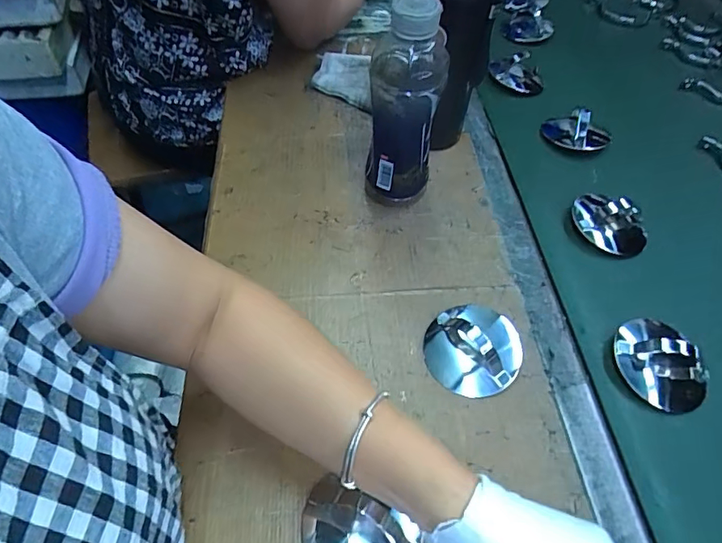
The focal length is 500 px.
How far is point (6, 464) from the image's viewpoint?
16.8 centimetres

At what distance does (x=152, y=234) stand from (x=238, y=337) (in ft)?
0.271

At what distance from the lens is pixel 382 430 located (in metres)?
0.308

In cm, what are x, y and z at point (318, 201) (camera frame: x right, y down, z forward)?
(-4.7, -7.8, 55.8)

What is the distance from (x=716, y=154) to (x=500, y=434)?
0.491m

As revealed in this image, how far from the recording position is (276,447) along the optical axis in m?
0.401

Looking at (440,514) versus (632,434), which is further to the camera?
(632,434)

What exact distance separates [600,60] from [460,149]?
35.0cm

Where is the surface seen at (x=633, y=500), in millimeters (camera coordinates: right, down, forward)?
(206, 172, 385)

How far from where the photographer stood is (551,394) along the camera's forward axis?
43.4cm

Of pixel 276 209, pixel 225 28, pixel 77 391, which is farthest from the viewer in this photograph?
pixel 225 28

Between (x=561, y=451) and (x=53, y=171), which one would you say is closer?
(x=53, y=171)

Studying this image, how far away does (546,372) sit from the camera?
443mm

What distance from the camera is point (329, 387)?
32.0 centimetres

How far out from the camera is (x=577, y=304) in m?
0.484

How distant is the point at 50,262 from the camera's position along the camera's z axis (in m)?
0.220

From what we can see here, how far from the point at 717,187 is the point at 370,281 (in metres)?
0.445

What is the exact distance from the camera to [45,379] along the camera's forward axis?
0.622 ft

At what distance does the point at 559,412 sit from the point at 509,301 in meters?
0.112

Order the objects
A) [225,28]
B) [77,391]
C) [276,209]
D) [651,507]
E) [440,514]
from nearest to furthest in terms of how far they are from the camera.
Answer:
[77,391] < [440,514] < [651,507] < [276,209] < [225,28]

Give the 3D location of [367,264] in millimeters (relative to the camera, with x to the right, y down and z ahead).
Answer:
(7, -8, 511)

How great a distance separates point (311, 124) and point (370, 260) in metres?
0.227

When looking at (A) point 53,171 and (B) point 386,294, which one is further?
(B) point 386,294
